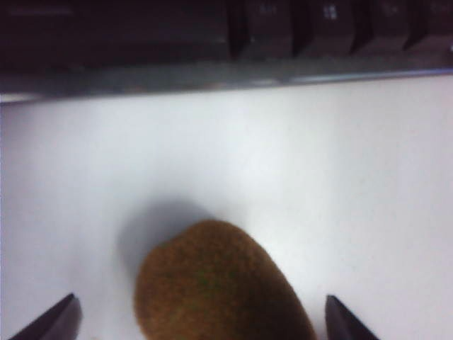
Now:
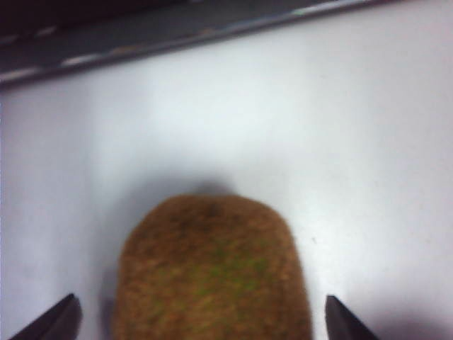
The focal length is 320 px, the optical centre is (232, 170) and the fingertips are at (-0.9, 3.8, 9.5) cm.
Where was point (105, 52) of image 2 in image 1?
[119, 90]
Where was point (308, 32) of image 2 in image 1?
[279, 98]
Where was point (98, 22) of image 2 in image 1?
[121, 67]
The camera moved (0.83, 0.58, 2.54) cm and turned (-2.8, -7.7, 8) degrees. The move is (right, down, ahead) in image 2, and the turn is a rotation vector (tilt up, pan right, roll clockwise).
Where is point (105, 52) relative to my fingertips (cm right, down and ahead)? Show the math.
In image 1: (119, 90)
Lens distortion: small
With the camera's turn undone = (119, 90) rotated by (2.8, 7.7, -8) degrees = (154, 90)
Shift in x = 154 - 105 = 49 px
Pixels from centre = 154 - 232 = -78 px
Depth = (focal length * move right - pixels from centre * move ahead) / shift = (320 * 0.83 - (-78) * 2.54) / 49 = (265.6 - (-198.12)) / 49 = 463.72 / 49 = 9.5 cm
Right of the camera = (x - centre x) * depth / focal length = (105 - 232) * 9.5 / 320 = -3.8 cm
Down from the camera = (y - centre y) * depth / focal length = (52 - 170) * 9.5 / 320 = -3.5 cm
From the fingertips = (right, down, depth) - fingertips = (-3.8, -3.5, 9.5) - (-0.9, 3.8, 9.5) = (-2.9, -7.3, 0.0) cm
Between the fingers? no
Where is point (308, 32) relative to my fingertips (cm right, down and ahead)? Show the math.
In image 1: (279, 98)
Lens distortion: small
With the camera's turn undone = (279, 98) rotated by (2.8, 7.7, -8) degrees = (313, 70)
Shift in y = 70 - 32 = 38 px
Pixels from centre = 70 - 170 = -100 px
Depth = (focal length * move down - pixels from centre * move ahead) / shift = (320 * 0.58 - (-100) * 2.54) / 38 = (185.6 - (-254)) / 38 = 439.6 / 38 = 11.6 cm
Right of the camera = (x - centre x) * depth / focal length = (308 - 232) * 11.6 / 320 = 2.8 cm
Down from the camera = (y - centre y) * depth / focal length = (32 - 170) * 11.6 / 320 = -5.0 cm
From the fingertips = (right, down, depth) - fingertips = (2.8, -5.0, 11.6) - (-0.9, 3.8, 9.5) = (3.7, -8.8, 2.1) cm
Between the fingers? no
